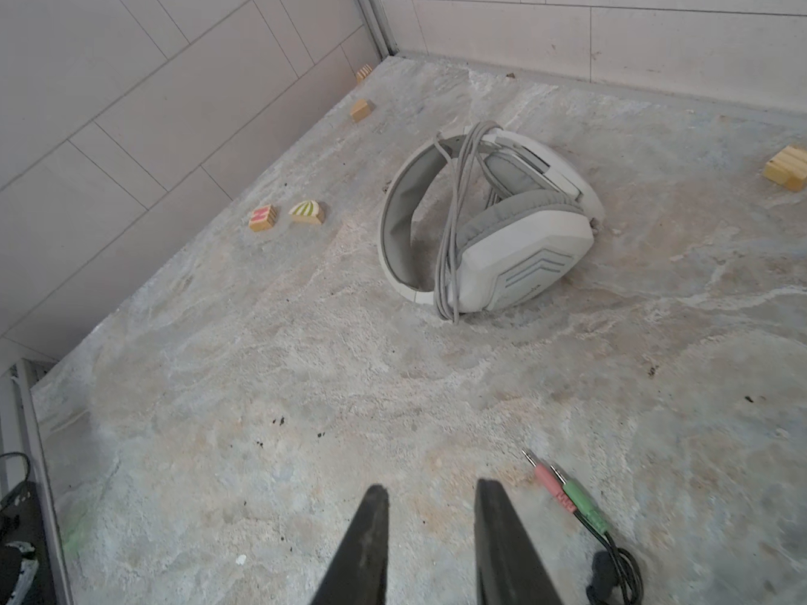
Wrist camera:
(1) gripper to the white headphones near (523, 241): go left or go right?
Solution: right
(2) How far into the scene is the white headphones, counting from the camera? Use centimeters.
Solution: ~28.8 cm
